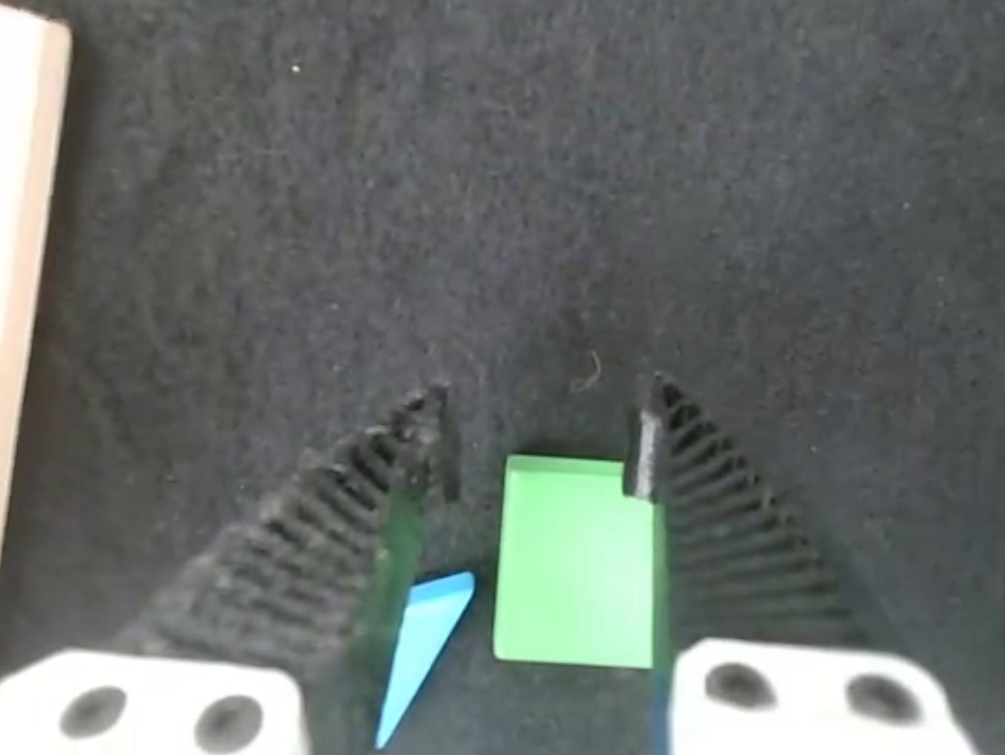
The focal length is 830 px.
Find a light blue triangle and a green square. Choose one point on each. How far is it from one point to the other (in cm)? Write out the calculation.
Light blue triangle: pixel (420, 630), depth ≈ 13.9 cm
Green square: pixel (577, 564), depth ≈ 13.9 cm
Offset across the image ≈ 2.8 cm
Depth offset = 13.9 − 13.9 = 0.0 cm
Straight-line distance = √(offset across the image² + depth offset²) = √(2.8² + 0.0²) = 2.8 cm
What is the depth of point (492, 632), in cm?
15.1
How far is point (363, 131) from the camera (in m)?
0.137
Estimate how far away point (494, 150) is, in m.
0.137
